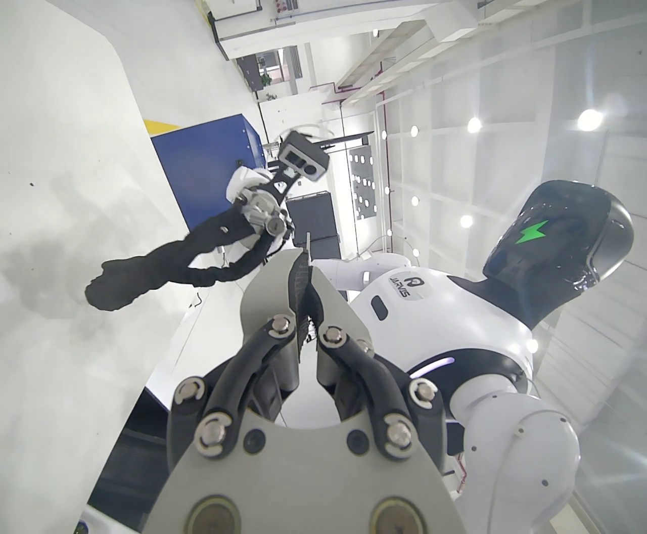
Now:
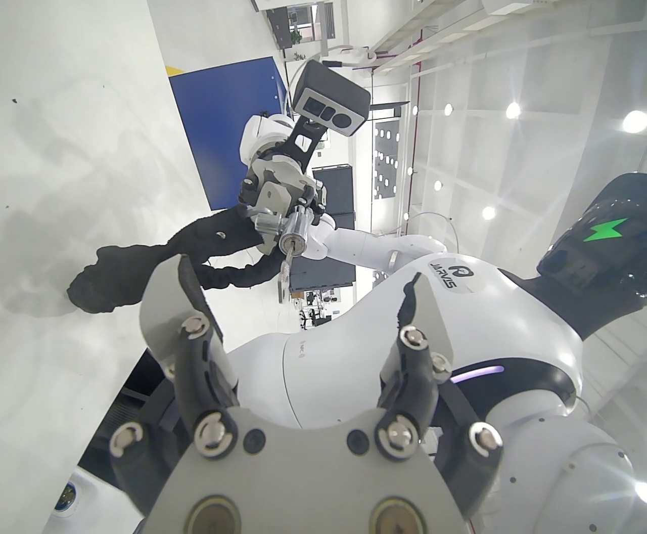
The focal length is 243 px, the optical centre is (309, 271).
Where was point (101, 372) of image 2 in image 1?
[110, 402]
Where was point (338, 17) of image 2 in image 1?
[303, 58]
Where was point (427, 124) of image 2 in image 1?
[397, 146]
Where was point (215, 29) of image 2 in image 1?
[190, 81]
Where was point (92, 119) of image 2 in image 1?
[91, 189]
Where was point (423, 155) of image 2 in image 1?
[398, 174]
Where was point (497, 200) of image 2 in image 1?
[472, 208]
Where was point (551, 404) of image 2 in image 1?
[501, 385]
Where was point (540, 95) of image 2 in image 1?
[496, 108]
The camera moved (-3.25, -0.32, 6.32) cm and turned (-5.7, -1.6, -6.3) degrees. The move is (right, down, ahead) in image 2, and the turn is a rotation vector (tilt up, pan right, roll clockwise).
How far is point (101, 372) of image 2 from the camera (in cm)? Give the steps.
In image 1: (110, 402)
Lens distortion: too large to triangulate
Depth ≈ 27.0 cm
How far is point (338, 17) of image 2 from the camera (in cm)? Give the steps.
In image 1: (303, 58)
Lens distortion: too large to triangulate
Depth ≈ 504.5 cm
